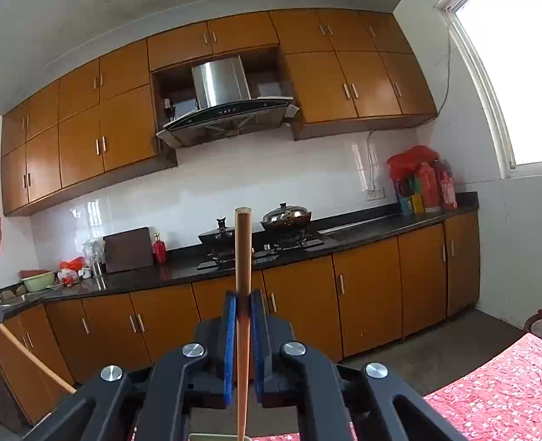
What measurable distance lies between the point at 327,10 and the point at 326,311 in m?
2.072

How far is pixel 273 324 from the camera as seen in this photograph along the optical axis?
91mm

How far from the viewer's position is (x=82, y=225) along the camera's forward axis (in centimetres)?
175.5

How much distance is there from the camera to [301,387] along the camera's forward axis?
0.061 metres

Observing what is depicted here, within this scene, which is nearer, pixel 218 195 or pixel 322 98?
pixel 322 98

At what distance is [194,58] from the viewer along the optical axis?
4.720 feet

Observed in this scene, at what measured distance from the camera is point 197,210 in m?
1.814

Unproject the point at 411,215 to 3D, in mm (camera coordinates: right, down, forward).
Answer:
(972, -41, 1653)

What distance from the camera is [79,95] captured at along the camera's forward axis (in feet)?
4.507

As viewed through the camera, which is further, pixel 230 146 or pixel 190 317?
pixel 230 146

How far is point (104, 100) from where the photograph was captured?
1.394 m

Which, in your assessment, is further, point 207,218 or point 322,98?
point 207,218

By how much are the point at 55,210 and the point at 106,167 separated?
912mm

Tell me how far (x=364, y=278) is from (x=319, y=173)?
0.849 metres

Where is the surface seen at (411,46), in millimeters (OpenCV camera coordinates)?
(1156, -1378, 1551)

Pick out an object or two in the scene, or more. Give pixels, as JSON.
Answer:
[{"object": "table", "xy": [501, 394]}]

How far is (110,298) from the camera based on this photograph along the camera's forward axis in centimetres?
123.9

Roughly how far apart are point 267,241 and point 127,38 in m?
1.852
